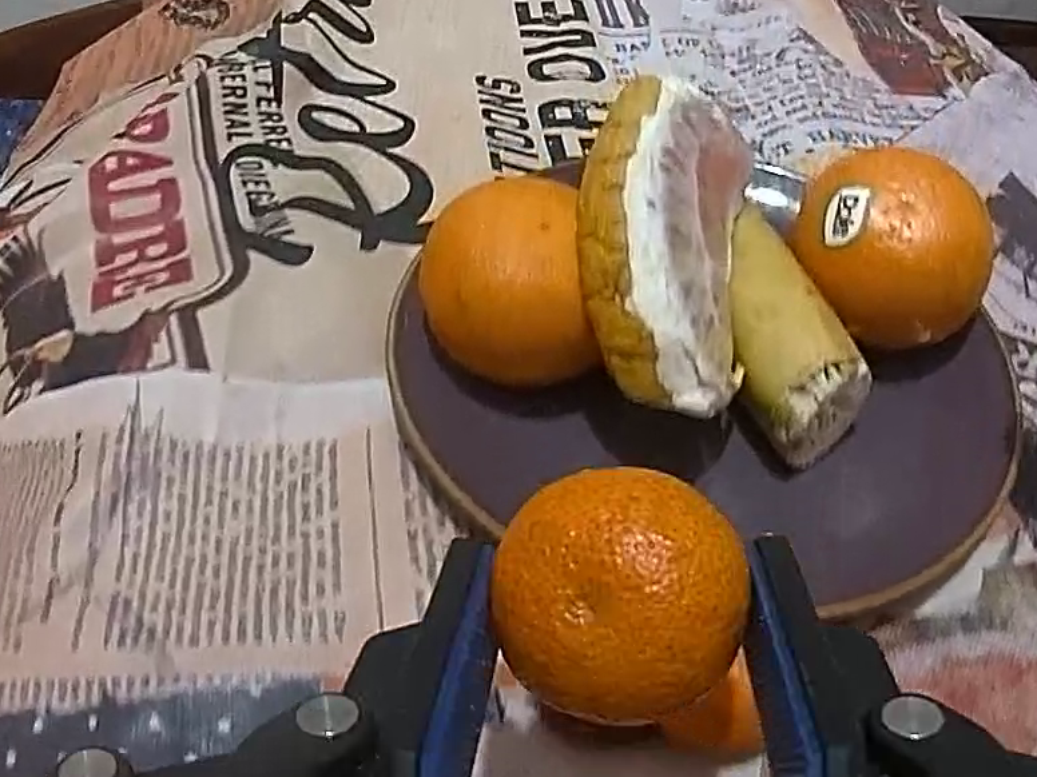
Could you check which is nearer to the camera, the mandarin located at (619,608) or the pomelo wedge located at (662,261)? The mandarin.
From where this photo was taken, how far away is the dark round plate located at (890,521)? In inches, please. 8.4 inches.
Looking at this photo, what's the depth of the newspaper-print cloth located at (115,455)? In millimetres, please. 195 millimetres.
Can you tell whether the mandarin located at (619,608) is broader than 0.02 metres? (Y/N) Y.
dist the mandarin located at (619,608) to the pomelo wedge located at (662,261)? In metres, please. 0.119 metres.
